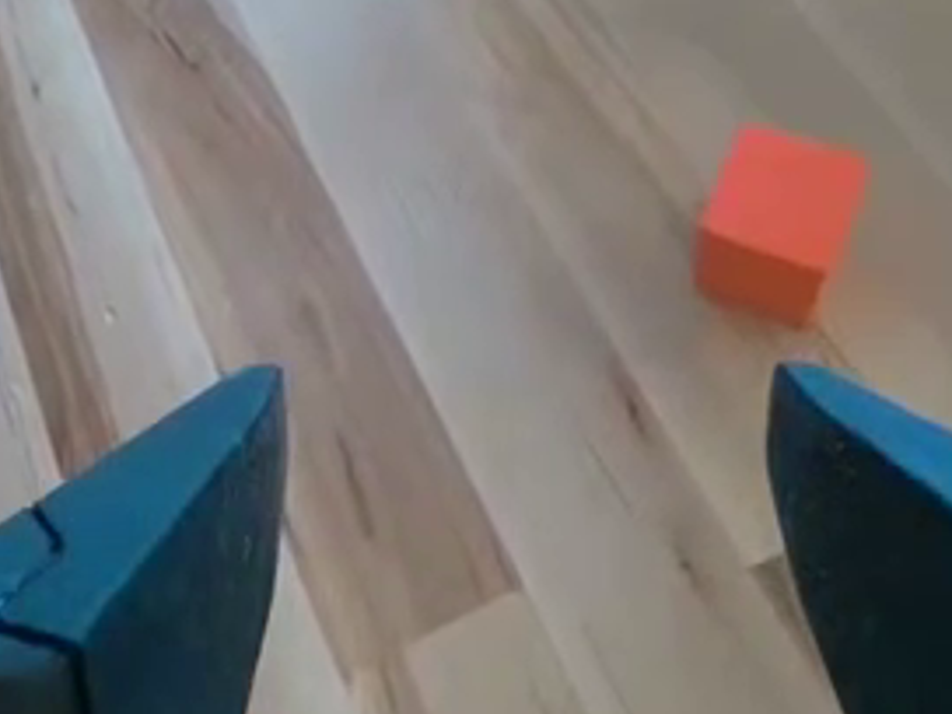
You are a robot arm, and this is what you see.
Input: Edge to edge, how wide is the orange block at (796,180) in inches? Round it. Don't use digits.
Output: one inch
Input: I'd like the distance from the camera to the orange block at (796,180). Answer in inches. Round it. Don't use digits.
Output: ten inches
